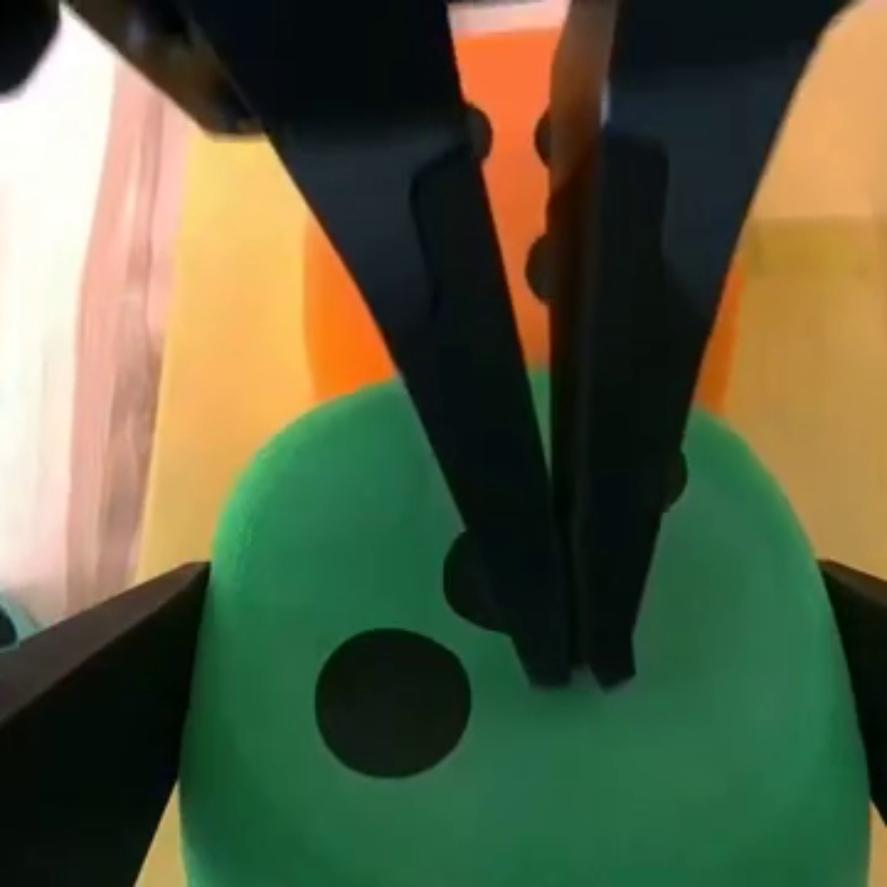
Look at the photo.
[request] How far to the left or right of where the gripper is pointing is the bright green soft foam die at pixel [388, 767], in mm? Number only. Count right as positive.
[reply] -16
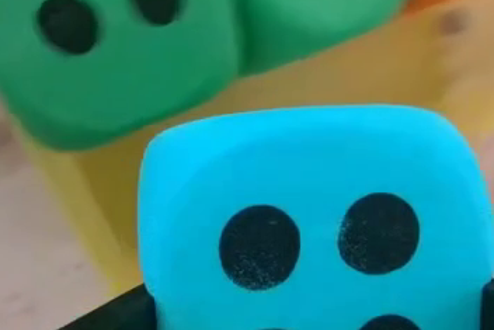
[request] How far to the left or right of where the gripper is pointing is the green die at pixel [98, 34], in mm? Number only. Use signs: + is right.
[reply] -64
